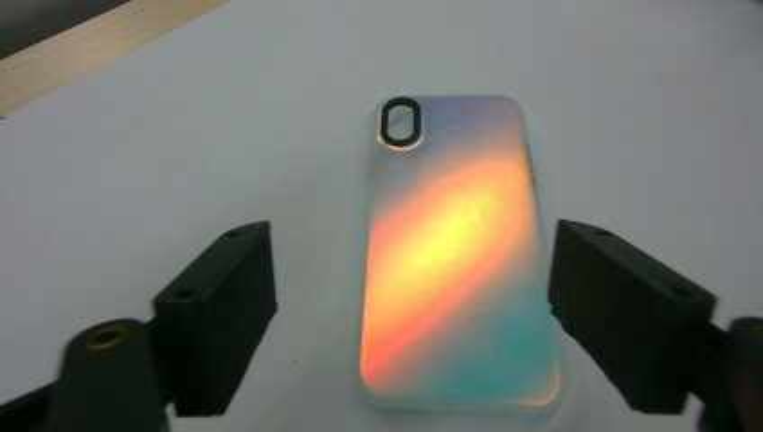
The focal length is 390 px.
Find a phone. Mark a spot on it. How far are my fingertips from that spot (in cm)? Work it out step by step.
Where the fingertips would meet: at (417, 238), depth ≈ 11.2 cm
Phone: at (459, 342), depth ≈ 14.8 cm
Ahead = object depth - fingertip depth = 14.8 - 11.2 = 3.6 cm
Right of the fingertips ≈ 2.0 cm
Down from the fingertips ≈ 4.2 cm
Straight-line distance = √(ahead² + right² + down²) = √(3.6² + 2.0² + 4.2²) = 5.9 cm
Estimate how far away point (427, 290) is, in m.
0.16
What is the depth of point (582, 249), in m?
0.09
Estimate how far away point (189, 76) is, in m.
0.23
